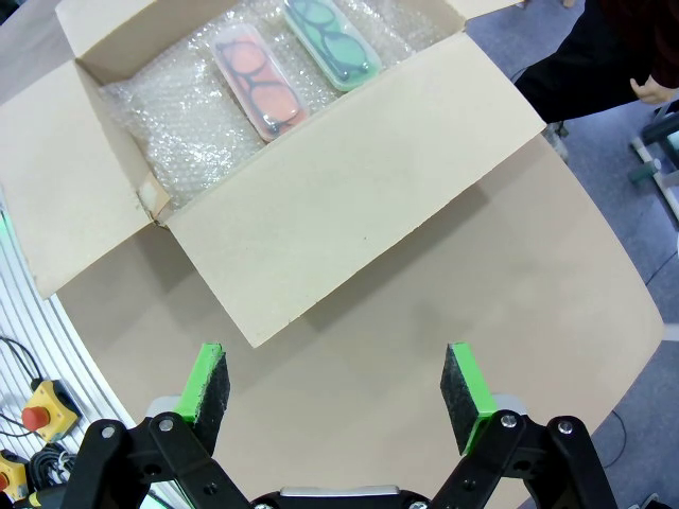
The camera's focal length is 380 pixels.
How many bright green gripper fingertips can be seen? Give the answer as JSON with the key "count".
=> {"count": 2}
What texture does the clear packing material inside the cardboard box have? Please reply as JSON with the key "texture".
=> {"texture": "bubbly"}
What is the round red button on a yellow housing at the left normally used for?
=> It is normally used to stop a machine quickly in an emergency.
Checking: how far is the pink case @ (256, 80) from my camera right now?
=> About 41.3 centimetres
